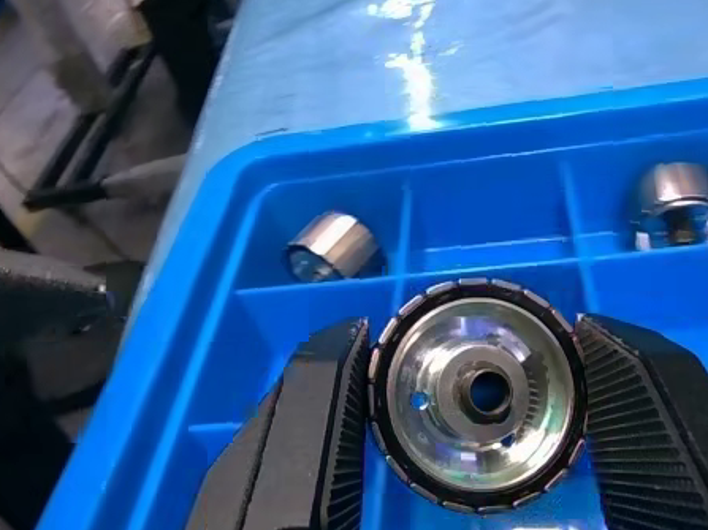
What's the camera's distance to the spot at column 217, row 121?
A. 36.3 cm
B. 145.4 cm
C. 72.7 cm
A. 36.3 cm
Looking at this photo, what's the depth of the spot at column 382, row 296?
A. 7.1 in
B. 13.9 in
A. 7.1 in
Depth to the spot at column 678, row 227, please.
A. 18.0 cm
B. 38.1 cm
A. 18.0 cm
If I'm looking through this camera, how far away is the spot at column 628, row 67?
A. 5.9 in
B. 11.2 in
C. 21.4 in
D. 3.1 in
B. 11.2 in
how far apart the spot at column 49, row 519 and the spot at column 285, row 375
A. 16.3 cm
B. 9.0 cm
B. 9.0 cm
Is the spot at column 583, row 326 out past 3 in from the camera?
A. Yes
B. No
A. Yes
